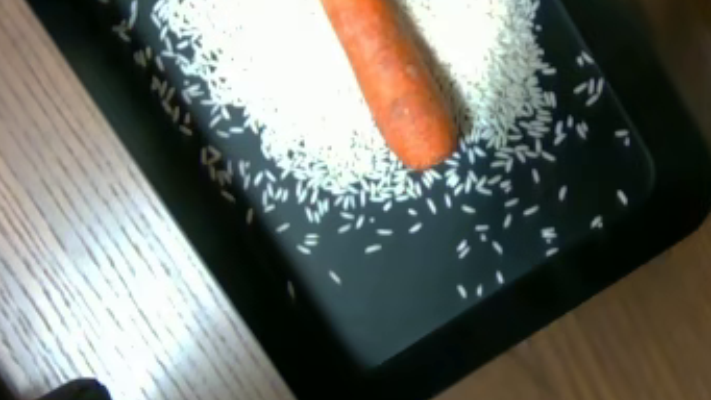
Along the viewing direction, how far away is the carrot at (x=365, y=17)?
Answer:
10.3 inches
what's the real distance the black tray at (x=388, y=344) to the carrot at (x=365, y=17)
Answer:
5.5 inches
Distance of the black tray at (x=388, y=344) from the lens?
Answer:
11.9 inches
